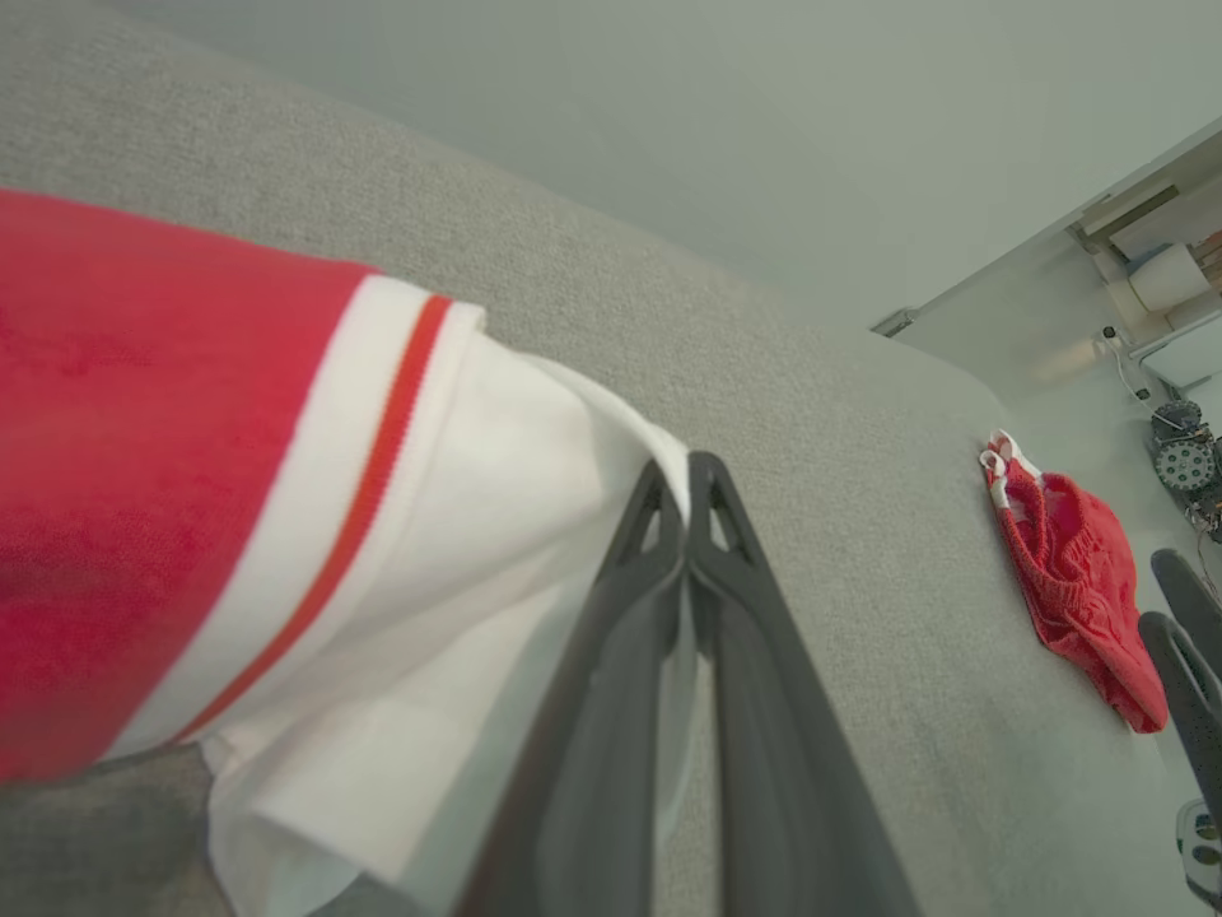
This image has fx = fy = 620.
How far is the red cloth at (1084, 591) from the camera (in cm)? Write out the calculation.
Actual size ~ 16.8 cm
Endpoints: (1043, 474), (1131, 726)
Apparent size = sqrt((1131 - 1043)**2 + (726 - 474)**2) = 267 px
Distance = focal length * actual size / apparent size = 620 * 16.8 / 267 = 39.0 cm
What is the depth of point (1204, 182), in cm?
375.8
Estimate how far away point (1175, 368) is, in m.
3.25
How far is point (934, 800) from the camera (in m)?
0.24
